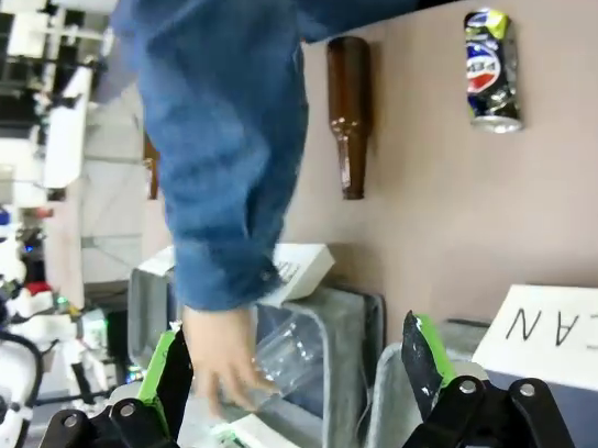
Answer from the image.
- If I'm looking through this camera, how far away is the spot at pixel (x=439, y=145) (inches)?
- 14.0in
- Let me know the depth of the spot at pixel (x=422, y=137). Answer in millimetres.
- 370mm
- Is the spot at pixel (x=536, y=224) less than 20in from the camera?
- yep
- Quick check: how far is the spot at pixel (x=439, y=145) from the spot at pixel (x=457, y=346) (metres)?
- 0.182m
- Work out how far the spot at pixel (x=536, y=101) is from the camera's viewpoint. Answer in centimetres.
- 26.6cm
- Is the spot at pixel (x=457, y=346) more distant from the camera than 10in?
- yep
